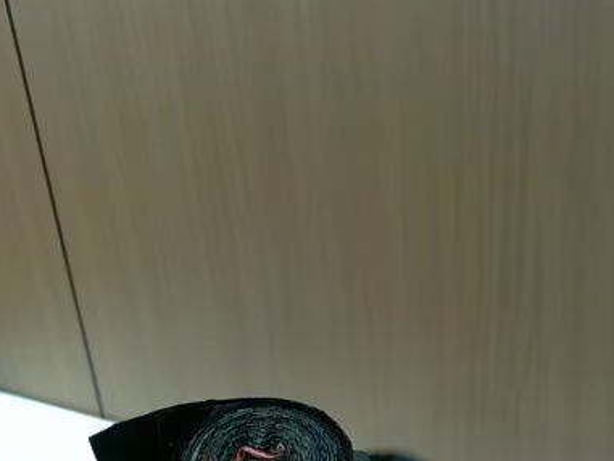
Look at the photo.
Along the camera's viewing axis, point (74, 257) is 61.1 centimetres out.
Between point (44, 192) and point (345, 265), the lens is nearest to point (345, 265).
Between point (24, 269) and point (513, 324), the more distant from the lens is point (24, 269).
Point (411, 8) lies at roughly 40.3 centimetres from the camera.
